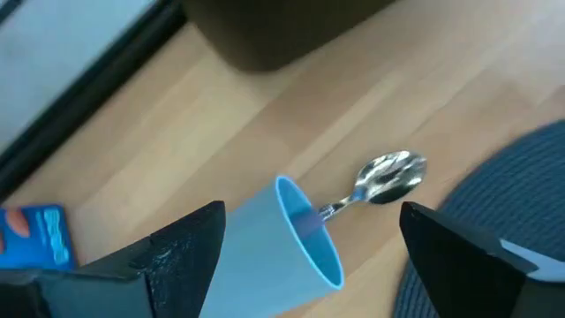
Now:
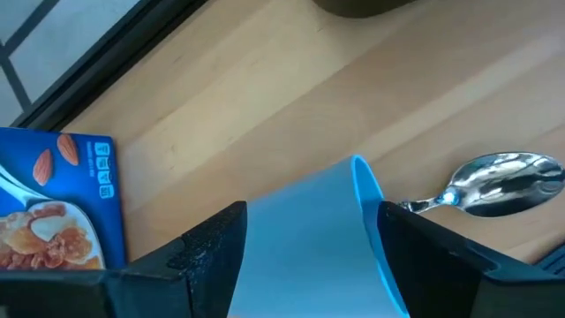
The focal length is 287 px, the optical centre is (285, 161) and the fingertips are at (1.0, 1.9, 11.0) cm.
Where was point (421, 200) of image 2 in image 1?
[339, 201]
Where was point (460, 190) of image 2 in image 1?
[363, 187]
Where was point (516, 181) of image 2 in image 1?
[390, 175]
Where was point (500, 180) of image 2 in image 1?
[384, 175]
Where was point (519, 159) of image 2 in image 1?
[390, 158]
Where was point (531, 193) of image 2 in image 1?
[403, 182]
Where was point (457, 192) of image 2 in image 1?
[361, 189]
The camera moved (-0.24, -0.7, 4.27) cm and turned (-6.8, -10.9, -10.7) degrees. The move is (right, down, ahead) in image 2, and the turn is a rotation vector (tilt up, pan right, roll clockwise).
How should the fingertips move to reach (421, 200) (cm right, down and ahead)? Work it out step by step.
Same point in image 1: (339, 201)
Lens distortion: small
Corrected for the turn = (339, 201) rotated by (6.8, 10.9, 10.7) degrees = (391, 183)
Parallax in x = 391 − 421 = -30 px
Pixels from centre = 391 − 285 = 106 px
Depth = (focal length × move right − pixels from centre × move ahead) ÷ parallax = (287 × (-0.24) − 106 × 4.27) ÷ (-30) = (-68.88 − 452.62) ÷ (-30) = -521.5 ÷ (-30) = 17.4 cm
Right of the camera = (x − centre x) × depth ÷ focal length = (421 − 285) × 17.4 ÷ 287 = 8.2 cm
Down from the camera = (y − centre y) × depth ÷ focal length = (200 − 161) × 17.4 ÷ 287 = 2.4 cm
From the fingertips = (right, down, depth) − fingertips = (8.2, 2.4, 17.4) − (1.0, 1.9, 11.0) = (7.2, 0.5, 6.4) cm
Between the fingers? no
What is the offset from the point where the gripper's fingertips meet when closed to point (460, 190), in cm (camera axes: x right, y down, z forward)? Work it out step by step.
Same point in image 1: (363, 187)
Lens distortion: small
Corrected for the turn = (363, 187) rotated by (6.8, 10.9, 10.7) degrees = (421, 174)
Parallax in x = 421 − 460 = -39 px
Pixels from centre = 421 − 285 = 136 px
Depth = (focal length × move right − pixels from centre × move ahead) ÷ parallax = (287 × (-0.24) − 136 × 4.27) ÷ (-39) = (-68.88 − 580.72) ÷ (-39) = -649.6 ÷ (-39) = 16.7 cm
Right of the camera = (x − centre x) × depth ÷ focal length = (460 − 285) × 16.7 ÷ 287 = 10.2 cm
Down from the camera = (y − centre y) × depth ÷ focal length = (190 − 161) × 16.7 ÷ 287 = 1.7 cm
From the fingertips = (right, down, depth) − fingertips = (10.2, 1.7, 16.7) − (1.0, 1.9, 11.0) = (9.2, -0.2, 5.7) cm
Between the fingers? no
